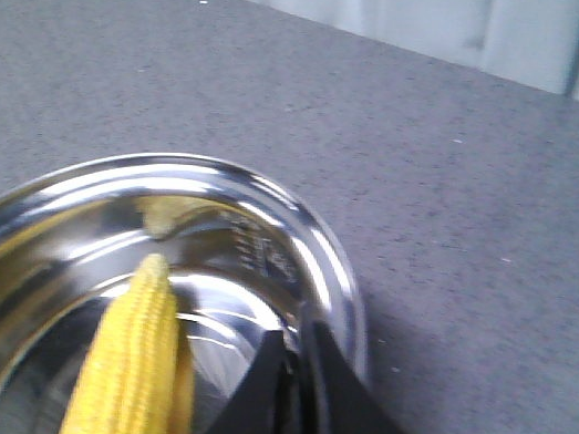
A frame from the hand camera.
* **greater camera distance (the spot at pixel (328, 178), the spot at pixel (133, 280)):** spot at pixel (328, 178)
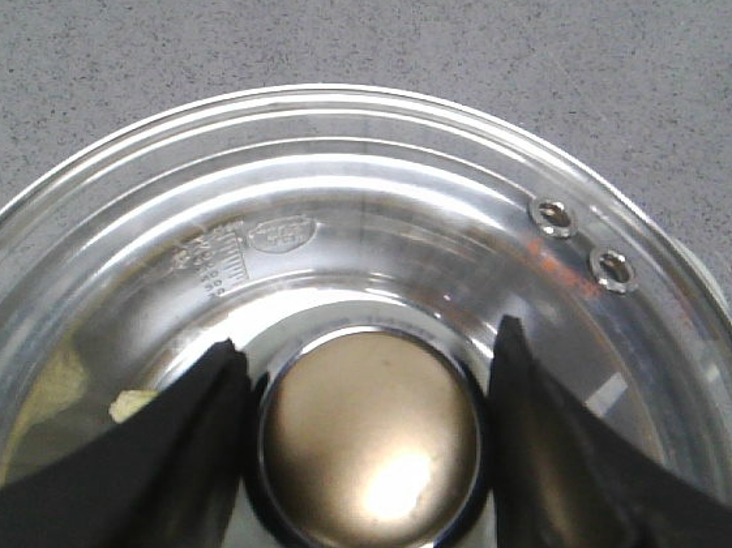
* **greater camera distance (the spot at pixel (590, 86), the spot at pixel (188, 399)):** spot at pixel (590, 86)
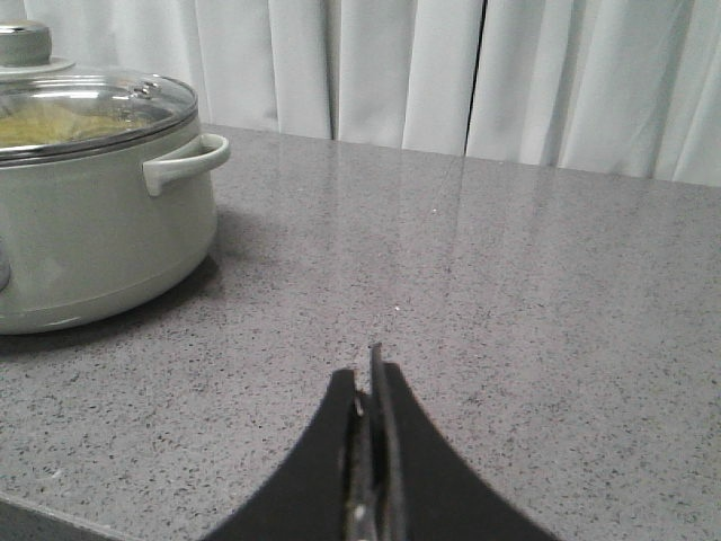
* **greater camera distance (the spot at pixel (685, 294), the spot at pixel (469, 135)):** spot at pixel (469, 135)
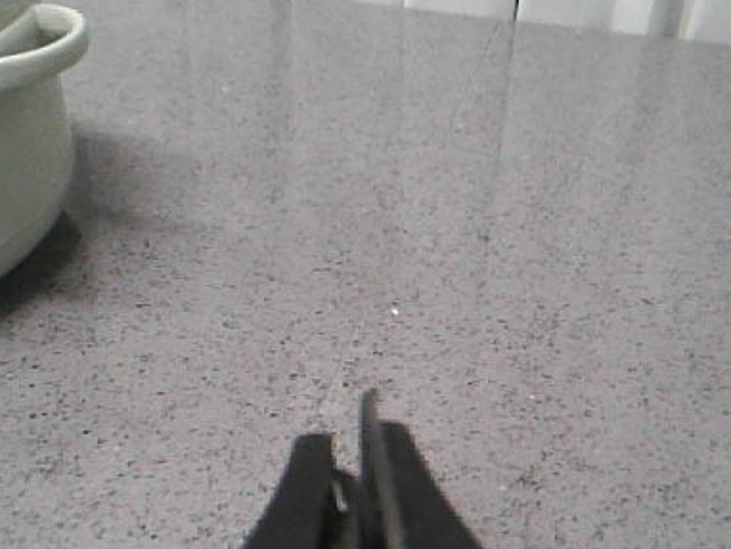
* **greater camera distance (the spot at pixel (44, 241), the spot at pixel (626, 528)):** spot at pixel (44, 241)
